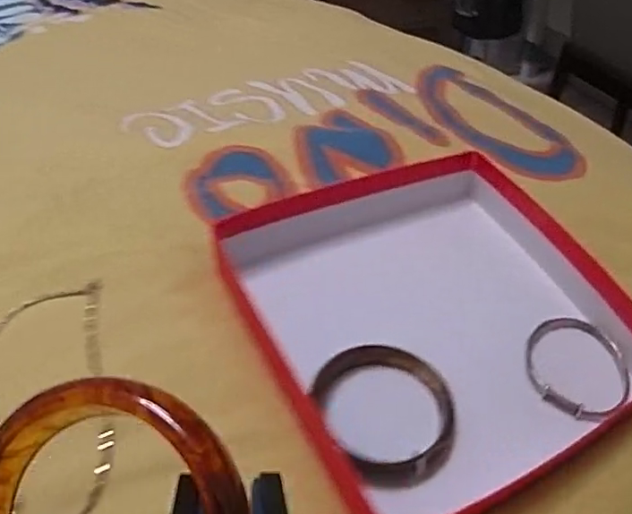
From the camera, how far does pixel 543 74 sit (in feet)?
5.953

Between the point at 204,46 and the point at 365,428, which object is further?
the point at 204,46

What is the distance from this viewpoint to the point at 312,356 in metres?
0.293

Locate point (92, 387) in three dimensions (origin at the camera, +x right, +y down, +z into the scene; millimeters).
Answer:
(-50, 29, 115)

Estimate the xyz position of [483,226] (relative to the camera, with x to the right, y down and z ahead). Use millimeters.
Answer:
(121, -25, 383)

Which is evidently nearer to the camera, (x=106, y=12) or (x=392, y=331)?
(x=392, y=331)

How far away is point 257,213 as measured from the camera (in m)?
0.324

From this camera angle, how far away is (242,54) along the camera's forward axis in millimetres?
651

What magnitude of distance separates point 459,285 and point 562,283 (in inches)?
2.85

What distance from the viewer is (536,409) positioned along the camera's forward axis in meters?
0.274

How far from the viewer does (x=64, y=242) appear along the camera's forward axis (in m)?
0.358

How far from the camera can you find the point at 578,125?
54.0 centimetres

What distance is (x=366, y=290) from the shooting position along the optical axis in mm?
332

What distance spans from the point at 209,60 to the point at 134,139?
0.701 feet

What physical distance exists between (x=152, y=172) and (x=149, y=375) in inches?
8.07

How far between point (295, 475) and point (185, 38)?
65.0 cm

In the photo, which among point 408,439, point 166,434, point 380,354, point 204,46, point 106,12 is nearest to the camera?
point 166,434
